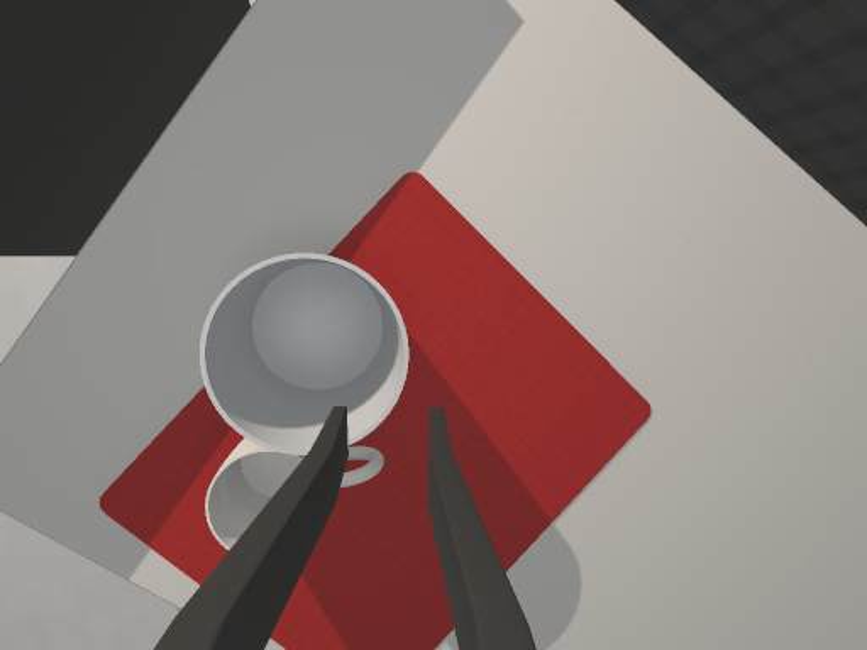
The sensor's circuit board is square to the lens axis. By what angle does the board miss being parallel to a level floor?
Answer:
11°
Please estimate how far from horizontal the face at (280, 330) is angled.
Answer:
0°
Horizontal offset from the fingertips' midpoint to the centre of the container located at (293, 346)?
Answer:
3.5 centimetres
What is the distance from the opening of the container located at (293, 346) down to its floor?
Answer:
13.5 centimetres
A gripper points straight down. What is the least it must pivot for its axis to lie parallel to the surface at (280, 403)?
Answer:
2°
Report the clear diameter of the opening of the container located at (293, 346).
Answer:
10.7 centimetres
